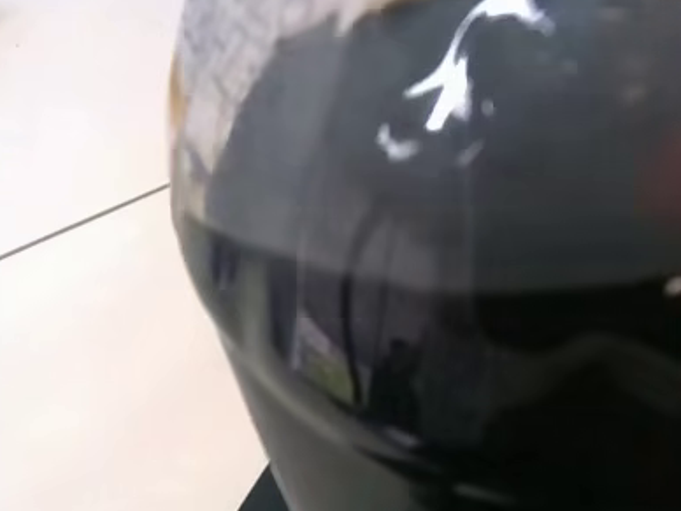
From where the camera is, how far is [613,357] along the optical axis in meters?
0.102

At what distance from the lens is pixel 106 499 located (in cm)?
15.3

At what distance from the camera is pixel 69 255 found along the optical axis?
234 millimetres

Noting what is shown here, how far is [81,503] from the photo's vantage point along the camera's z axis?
154 millimetres

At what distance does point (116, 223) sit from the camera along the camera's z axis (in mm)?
241

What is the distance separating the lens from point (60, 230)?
0.247m

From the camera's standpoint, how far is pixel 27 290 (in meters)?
0.224

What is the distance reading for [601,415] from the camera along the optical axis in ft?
0.316
